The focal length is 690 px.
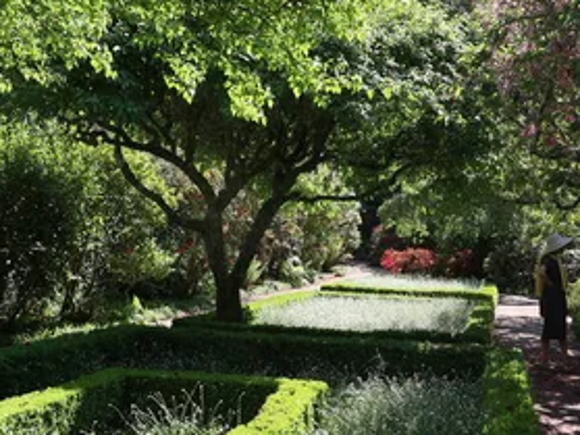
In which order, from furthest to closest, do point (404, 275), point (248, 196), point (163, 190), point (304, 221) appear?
point (404, 275), point (304, 221), point (248, 196), point (163, 190)

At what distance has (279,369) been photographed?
9.06m

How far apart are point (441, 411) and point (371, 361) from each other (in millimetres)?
2385

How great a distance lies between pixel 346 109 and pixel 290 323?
4.72 m

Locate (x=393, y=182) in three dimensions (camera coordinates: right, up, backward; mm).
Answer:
(1836, 607, -12125)

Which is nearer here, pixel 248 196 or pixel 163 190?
pixel 163 190

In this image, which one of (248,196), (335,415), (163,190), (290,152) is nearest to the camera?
(335,415)

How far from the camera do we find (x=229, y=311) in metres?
11.9

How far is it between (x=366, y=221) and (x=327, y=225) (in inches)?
700

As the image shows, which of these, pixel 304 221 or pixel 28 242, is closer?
pixel 28 242

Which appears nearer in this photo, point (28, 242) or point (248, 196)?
point (28, 242)

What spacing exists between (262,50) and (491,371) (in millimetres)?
4194

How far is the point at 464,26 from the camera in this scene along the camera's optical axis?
13.0 metres

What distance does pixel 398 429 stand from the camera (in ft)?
19.5

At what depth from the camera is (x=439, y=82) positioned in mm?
10927

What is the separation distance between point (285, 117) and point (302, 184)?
7640 millimetres

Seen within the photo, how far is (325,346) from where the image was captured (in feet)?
29.8

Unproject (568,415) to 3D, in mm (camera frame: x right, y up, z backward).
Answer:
(3205, -2271, -7714)

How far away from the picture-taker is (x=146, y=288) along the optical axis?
16.9 metres

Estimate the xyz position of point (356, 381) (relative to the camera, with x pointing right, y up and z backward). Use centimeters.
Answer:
(80, -197, -819)

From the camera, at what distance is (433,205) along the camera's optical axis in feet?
44.4

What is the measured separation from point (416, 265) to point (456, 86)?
19769 millimetres

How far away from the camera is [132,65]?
33.2 ft
